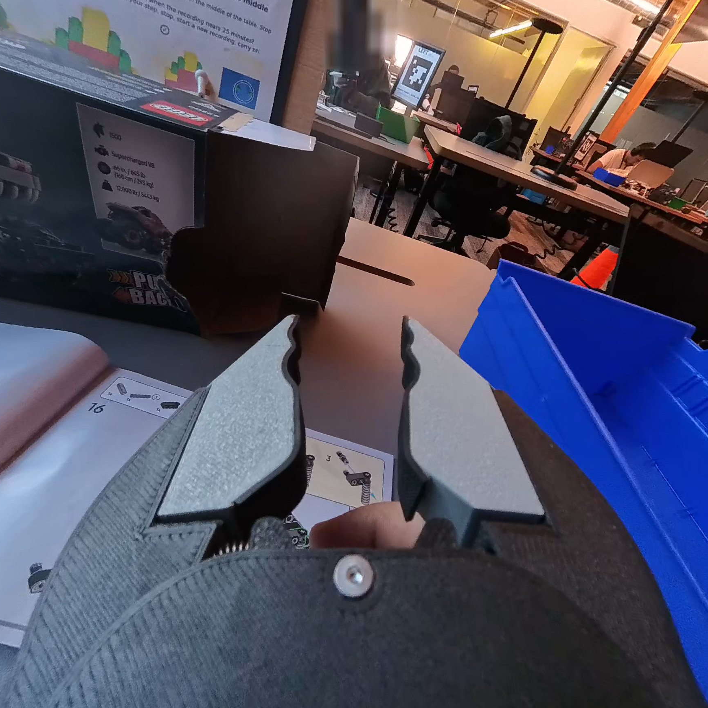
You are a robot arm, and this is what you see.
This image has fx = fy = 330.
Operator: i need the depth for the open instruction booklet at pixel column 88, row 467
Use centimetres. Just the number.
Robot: 17
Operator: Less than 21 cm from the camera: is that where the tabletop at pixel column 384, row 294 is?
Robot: nope
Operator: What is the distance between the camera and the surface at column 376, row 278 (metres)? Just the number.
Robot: 0.42
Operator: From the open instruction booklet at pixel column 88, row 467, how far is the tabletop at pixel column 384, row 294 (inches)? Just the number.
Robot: 12
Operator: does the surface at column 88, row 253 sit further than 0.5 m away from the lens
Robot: nope
